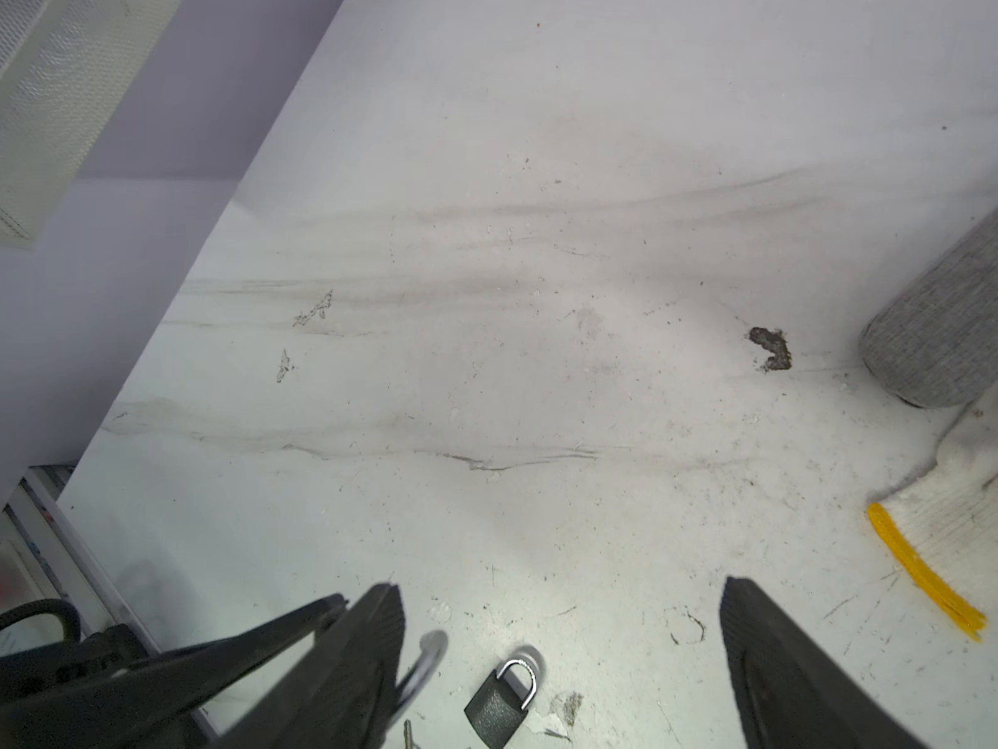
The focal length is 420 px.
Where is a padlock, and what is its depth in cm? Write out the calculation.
Location: (496, 711)
Endpoints: (482, 684), (524, 717)
Size in pixels = √((524 - 482)² + (717 - 684)²) = 53 px
True size ≈ 3.1 cm
Depth = focal length × true size / size in pixels = 420 × 3.1 / 53 = 24.6 cm
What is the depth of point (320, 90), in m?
0.43
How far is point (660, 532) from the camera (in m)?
0.27
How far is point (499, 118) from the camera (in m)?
0.36
